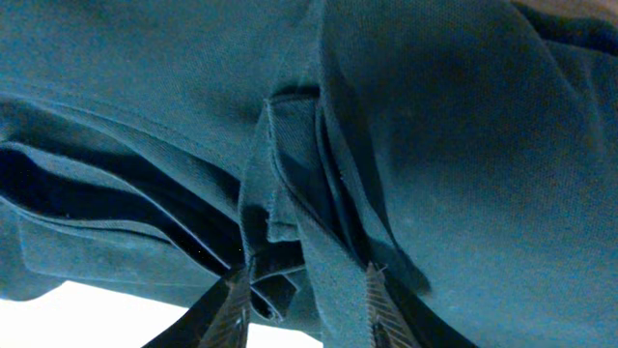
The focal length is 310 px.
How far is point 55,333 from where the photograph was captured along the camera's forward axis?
223mm

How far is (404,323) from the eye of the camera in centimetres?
6.2

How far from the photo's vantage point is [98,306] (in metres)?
0.209

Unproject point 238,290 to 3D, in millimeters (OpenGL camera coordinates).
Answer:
(-17, -30, -80)

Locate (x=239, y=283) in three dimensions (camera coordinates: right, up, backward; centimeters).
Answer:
(-1.7, -2.9, -8.1)

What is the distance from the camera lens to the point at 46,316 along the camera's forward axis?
219 millimetres

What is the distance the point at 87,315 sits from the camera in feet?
0.700

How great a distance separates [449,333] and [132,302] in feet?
0.689

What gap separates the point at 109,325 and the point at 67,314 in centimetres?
3.2

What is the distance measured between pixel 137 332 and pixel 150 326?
1.2cm

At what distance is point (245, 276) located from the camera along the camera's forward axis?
3.52 inches

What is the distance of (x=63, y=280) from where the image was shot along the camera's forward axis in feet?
0.672

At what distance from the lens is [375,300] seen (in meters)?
0.084

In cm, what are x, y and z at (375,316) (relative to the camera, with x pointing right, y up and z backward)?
(1.9, -3.9, -8.4)

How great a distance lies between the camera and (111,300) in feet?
0.675
